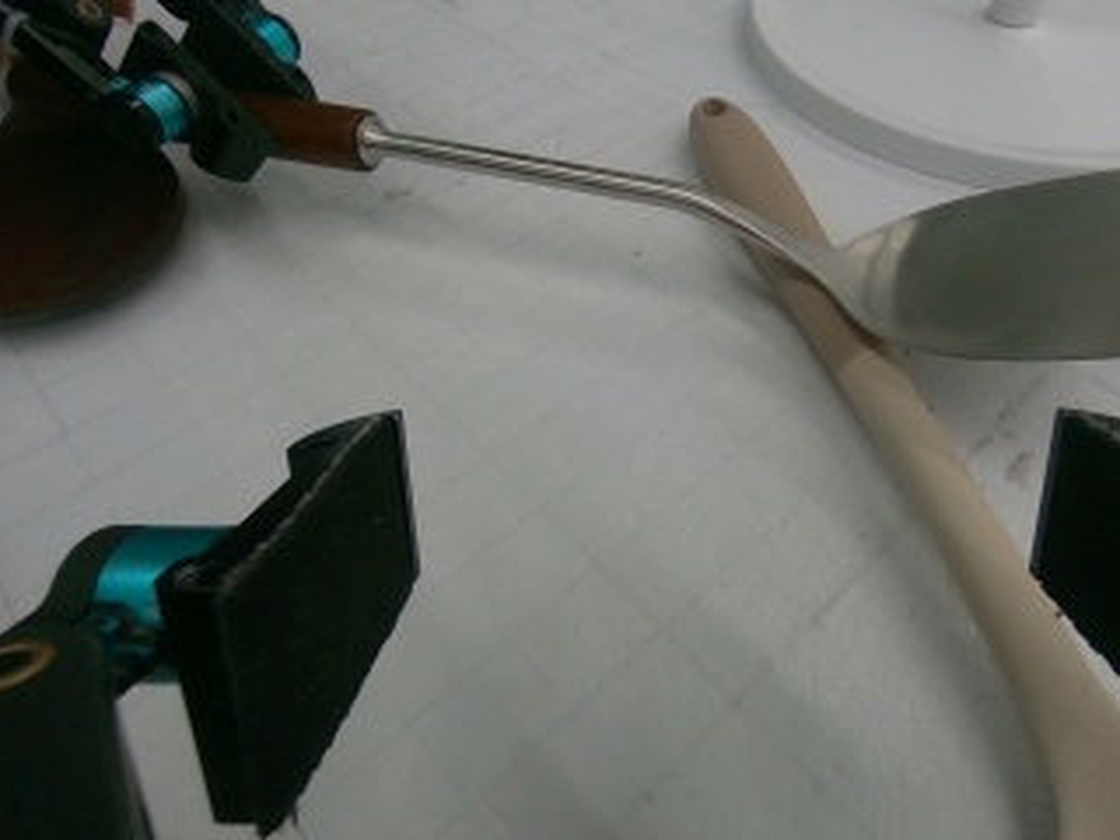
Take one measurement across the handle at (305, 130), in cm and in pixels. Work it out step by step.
Actual size: about 1.6 cm
Edge pixels: (302, 163), (309, 104)
Apparent size = sqrt((309 - 302)^2 + (163 - 104)^2) = 59 px
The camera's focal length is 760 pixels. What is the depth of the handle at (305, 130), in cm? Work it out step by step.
Distance from the camera = focal length * actual size / apparent size = 760 * 1.6 / 59 = 20.6 cm
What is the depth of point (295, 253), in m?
0.227
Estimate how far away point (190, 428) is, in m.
0.186
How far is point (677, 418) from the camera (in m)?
0.187
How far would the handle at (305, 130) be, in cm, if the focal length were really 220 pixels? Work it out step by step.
Distance from the camera = focal length * actual size / apparent size = 220 * 1.6 / 59 = 6.0 cm
